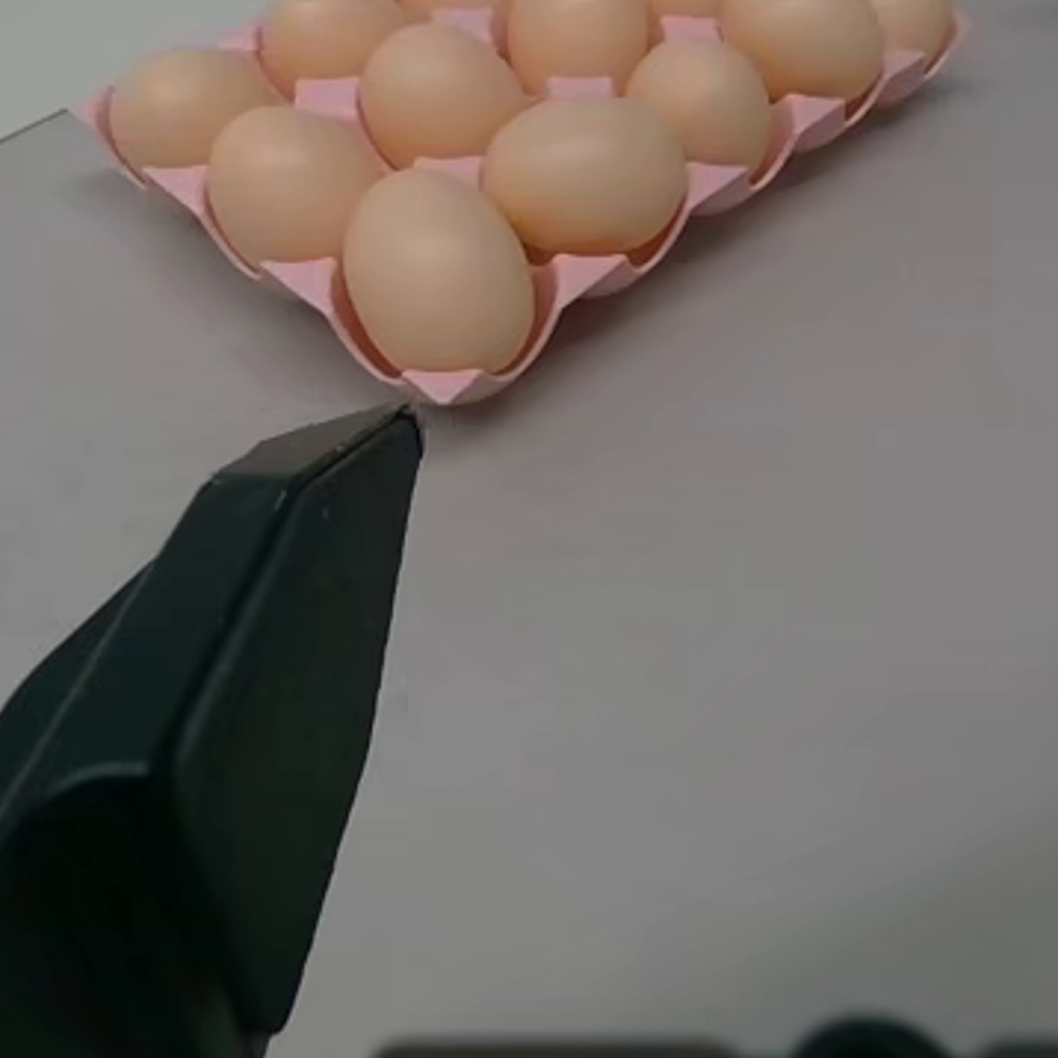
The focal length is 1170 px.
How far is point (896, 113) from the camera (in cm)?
37.7
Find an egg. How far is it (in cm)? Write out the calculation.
Pixel: (583, 172)
Opposite edges: (483, 175), (684, 175)
Span in the image = 684 - 483 = 201 px
True span ~ 4.7 cm
Depth = focal length * true span / span in the image = 1170 * 4.7 / 201 = 27.4 cm
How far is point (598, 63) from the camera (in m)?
0.314
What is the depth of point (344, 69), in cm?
30.2
